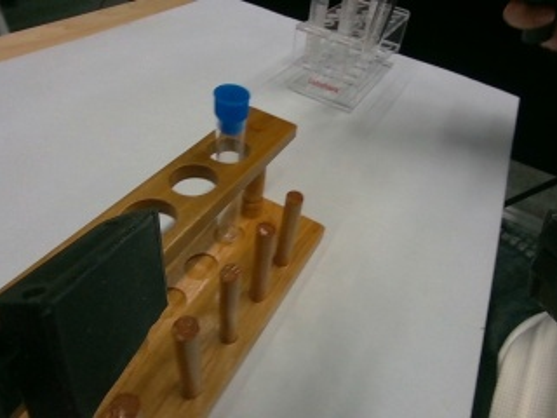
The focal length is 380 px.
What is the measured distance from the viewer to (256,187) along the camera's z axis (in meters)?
0.24

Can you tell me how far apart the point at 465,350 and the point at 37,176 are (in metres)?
0.32

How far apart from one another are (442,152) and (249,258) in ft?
0.81

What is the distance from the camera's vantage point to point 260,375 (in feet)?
0.67

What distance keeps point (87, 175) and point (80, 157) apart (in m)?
0.02

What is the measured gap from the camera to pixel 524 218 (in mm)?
1231

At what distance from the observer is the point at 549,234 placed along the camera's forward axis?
76 mm

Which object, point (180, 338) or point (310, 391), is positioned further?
point (310, 391)

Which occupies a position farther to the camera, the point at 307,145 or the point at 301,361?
the point at 307,145

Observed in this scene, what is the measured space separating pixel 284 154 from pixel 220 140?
16.6 centimetres

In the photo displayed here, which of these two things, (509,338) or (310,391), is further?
(509,338)

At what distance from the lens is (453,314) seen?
241 millimetres

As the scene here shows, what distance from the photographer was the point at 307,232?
0.26 m

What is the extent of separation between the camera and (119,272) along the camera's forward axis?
0.07 meters

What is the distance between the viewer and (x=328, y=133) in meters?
0.38

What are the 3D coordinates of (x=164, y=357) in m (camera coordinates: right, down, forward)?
(-0.056, 0.074, 0.192)

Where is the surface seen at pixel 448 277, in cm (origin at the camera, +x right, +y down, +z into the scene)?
(12.3, 5.0, 26.3)
